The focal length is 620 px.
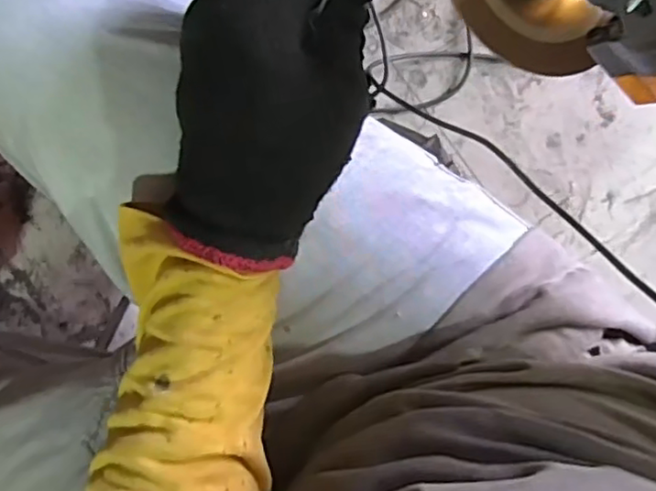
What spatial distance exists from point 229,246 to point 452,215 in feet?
0.459

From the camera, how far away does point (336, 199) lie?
1.059 ft

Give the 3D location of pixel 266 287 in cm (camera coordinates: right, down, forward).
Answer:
(-2.8, 1.6, 27.4)

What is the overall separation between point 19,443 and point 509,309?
0.298m

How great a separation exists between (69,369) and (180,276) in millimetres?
206

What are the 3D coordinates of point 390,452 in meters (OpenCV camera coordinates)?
(0.024, 0.083, 0.278)

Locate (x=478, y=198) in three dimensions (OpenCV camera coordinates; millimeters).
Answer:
(84, -29, 363)

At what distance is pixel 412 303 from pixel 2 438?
0.268m

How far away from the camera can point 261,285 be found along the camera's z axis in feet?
0.887

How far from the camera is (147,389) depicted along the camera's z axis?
27.1cm

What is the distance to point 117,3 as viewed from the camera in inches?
11.51

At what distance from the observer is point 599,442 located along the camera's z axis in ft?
0.826

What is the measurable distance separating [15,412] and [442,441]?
275mm

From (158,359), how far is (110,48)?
0.489 ft

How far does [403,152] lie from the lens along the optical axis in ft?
1.136

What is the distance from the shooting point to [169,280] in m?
0.269

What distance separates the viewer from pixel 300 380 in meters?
0.341

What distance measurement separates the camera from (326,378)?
0.339 meters
